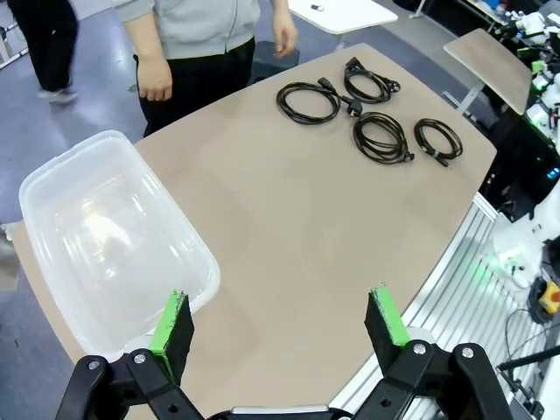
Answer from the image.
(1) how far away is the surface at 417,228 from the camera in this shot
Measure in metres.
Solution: 0.632
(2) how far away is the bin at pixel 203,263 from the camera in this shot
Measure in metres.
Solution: 0.414
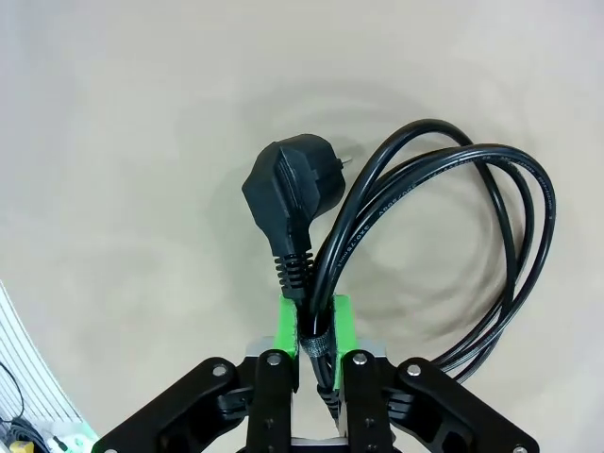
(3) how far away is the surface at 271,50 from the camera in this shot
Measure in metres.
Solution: 0.166
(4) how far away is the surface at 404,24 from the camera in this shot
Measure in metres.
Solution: 0.160
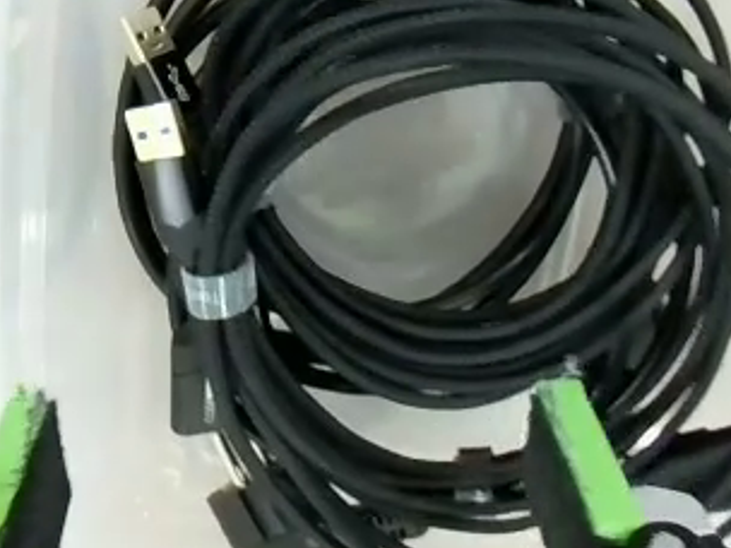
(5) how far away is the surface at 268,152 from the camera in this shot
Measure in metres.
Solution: 0.192
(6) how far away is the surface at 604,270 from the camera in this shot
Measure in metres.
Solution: 0.227
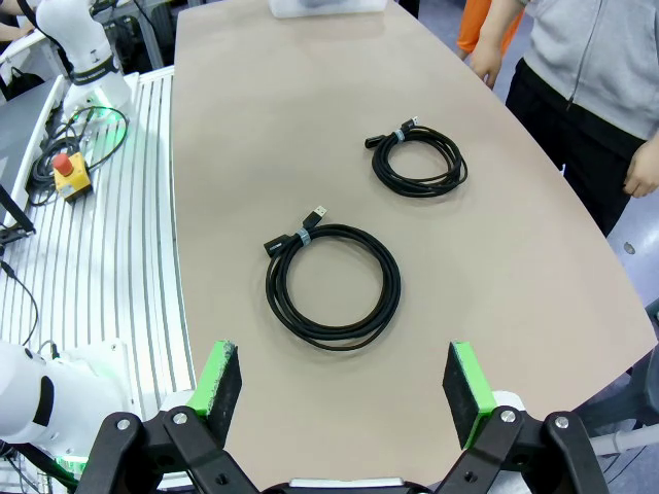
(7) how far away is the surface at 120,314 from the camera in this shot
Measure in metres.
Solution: 0.553
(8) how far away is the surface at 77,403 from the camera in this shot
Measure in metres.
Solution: 0.368
